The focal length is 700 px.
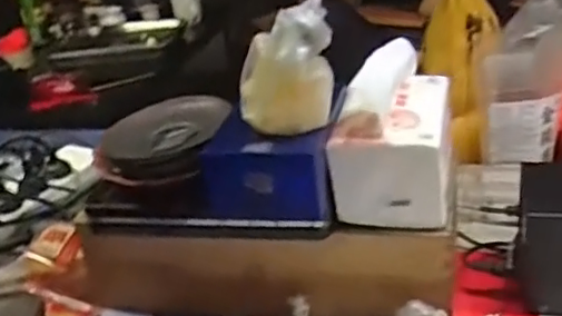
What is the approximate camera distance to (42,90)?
65.43 inches

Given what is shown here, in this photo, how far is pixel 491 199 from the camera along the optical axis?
2.576 ft

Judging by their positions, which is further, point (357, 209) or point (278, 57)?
point (357, 209)

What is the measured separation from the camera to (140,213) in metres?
0.621

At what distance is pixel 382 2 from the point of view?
8.101 feet

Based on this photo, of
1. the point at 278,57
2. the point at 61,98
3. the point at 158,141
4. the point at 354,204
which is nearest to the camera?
the point at 278,57

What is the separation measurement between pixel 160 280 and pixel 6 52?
145.6 centimetres

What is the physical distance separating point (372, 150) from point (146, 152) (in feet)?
0.669

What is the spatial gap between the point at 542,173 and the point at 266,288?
268 mm

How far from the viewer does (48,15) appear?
2.198m

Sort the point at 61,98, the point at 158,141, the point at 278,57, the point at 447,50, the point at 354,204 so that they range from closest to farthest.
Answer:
1. the point at 278,57
2. the point at 354,204
3. the point at 158,141
4. the point at 447,50
5. the point at 61,98

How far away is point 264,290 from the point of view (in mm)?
629

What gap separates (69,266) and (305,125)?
0.301 meters

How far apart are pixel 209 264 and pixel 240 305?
4.8cm

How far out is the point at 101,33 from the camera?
85.10 inches

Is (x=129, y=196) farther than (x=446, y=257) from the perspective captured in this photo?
Yes

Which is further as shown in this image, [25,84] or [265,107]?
[25,84]

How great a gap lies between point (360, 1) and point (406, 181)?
199.9 centimetres

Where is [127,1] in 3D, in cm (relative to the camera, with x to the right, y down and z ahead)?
(-52.5, -53.4, 240.5)

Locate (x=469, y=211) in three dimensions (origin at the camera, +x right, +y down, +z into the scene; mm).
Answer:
(206, 59, 769)

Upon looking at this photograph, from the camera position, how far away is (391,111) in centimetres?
56.5

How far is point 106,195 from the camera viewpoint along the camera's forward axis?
63.7 centimetres

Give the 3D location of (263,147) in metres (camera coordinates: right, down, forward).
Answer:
(-0.014, -0.008, 0.537)
